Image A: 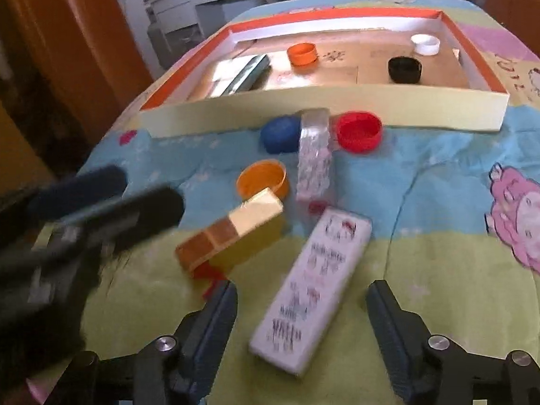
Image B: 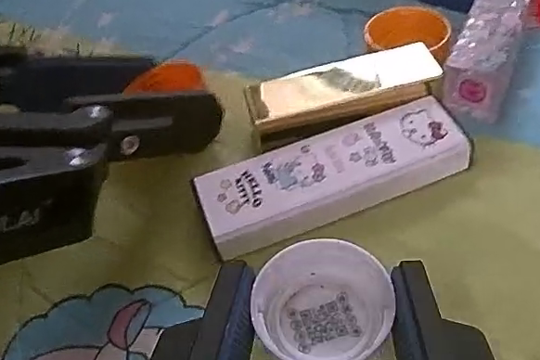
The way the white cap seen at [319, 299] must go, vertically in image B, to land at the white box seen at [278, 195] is up.
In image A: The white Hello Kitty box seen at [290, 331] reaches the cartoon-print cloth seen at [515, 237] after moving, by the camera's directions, 12 cm to the right, 3 cm up and 1 cm forward.
